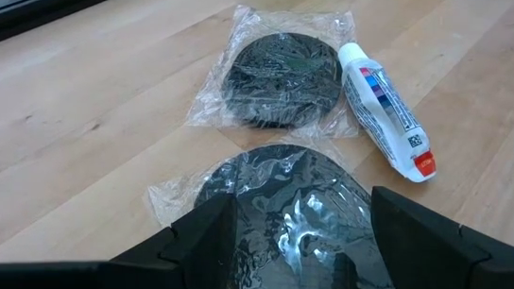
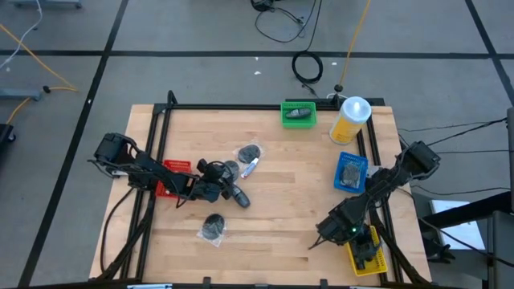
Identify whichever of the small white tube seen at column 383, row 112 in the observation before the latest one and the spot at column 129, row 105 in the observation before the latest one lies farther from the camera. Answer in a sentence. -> Between the small white tube seen at column 383, row 112 in the observation before the latest one and the spot at column 129, row 105 in the observation before the latest one, the greater distance from the camera belongs to the spot at column 129, row 105 in the observation before the latest one.
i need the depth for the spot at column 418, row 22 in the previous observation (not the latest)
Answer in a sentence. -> Seen from the camera, the spot at column 418, row 22 in the previous observation (not the latest) lies at a depth of 0.229 m.
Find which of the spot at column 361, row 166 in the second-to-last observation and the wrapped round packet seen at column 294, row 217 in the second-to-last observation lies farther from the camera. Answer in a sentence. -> Of the spot at column 361, row 166 in the second-to-last observation and the wrapped round packet seen at column 294, row 217 in the second-to-last observation, the camera is farther from the spot at column 361, row 166 in the second-to-last observation.
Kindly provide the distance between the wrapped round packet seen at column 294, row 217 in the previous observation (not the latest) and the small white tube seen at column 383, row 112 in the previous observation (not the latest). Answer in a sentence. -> The Euclidean distance from the wrapped round packet seen at column 294, row 217 in the previous observation (not the latest) to the small white tube seen at column 383, row 112 in the previous observation (not the latest) measures 0.066 m.
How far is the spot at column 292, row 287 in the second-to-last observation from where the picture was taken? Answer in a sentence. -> Relative to the camera, the spot at column 292, row 287 in the second-to-last observation sits at a depth of 0.111 m.
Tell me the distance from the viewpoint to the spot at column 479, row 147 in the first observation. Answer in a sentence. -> The picture puts the spot at column 479, row 147 in the first observation at a depth of 0.147 m.
